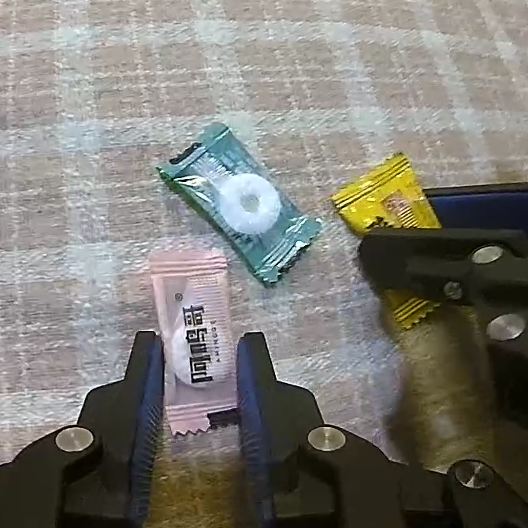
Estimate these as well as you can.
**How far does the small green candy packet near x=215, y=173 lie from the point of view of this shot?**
13.8 cm

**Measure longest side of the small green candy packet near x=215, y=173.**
4.5 cm

